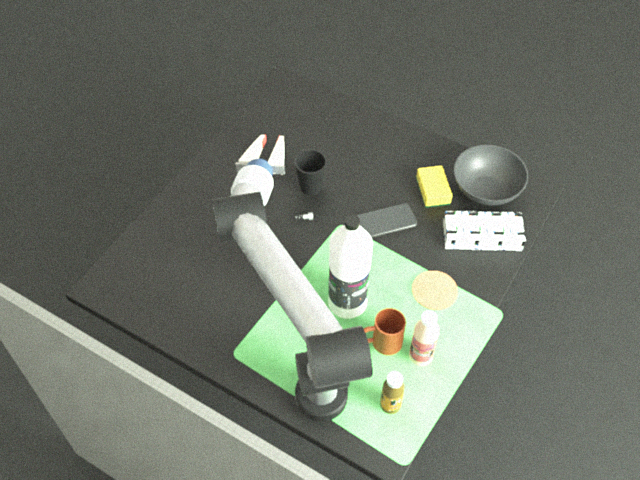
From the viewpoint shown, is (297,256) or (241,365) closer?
(241,365)

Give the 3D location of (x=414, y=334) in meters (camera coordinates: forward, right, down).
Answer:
(1.677, 0.197, 0.197)

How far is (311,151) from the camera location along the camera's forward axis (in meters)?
1.98

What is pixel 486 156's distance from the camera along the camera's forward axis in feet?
6.75

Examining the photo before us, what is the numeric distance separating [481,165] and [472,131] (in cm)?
97.8

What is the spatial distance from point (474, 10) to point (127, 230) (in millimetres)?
2060

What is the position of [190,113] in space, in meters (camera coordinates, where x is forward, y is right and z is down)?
(3.052, -0.490, -0.479)

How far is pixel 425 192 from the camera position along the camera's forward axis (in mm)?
1985

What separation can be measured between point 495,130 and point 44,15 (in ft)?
6.30

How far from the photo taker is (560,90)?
3131mm

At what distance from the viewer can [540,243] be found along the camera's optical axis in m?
2.71

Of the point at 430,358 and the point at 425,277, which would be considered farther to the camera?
the point at 425,277

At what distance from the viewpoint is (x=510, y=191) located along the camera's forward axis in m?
2.02

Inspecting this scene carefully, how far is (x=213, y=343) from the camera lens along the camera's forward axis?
1781mm

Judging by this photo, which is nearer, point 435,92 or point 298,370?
point 298,370

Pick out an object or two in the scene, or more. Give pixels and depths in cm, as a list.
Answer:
- box (483,230): 191.3 cm
- coaster (434,290): 185.8 cm

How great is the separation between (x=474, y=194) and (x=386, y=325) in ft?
1.49

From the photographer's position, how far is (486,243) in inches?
75.17
